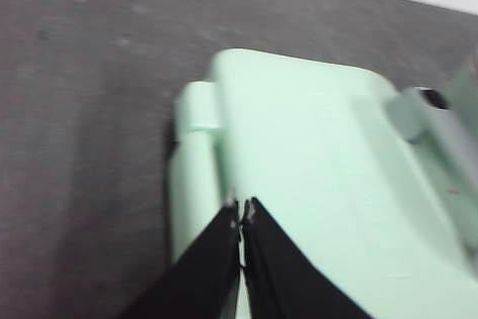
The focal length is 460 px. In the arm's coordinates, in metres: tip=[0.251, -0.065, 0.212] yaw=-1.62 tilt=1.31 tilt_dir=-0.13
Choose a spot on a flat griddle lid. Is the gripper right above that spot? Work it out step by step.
Flat griddle lid: pixel (316, 165)
Where the gripper would land: below the image
Offset right in the image ~ 0.076 m
Offset up in the image ~ 0.131 m
Image right, in the arm's axes = (cos(yaw), sin(yaw)) = (cos(-1.62), sin(-1.62)) = (-0.049, -0.999)
Image up, in the arm's axes = (-sin(yaw), cos(yaw)) = (0.999, -0.049)
Move = offset right * image right + offset up * image up = 0.076 * (-0.049, -0.999) + 0.131 * (0.999, -0.049) = (0.127, -0.082) m
Goal = tip + move = (0.251, -0.065) + (0.127, -0.082) = (0.378, -0.147) m
Distance to move = sqrt(0.127**2 + (-0.082)**2) = 0.151 m
Lined up (within 0.02 m)? 0.151 >= 0.02, so no
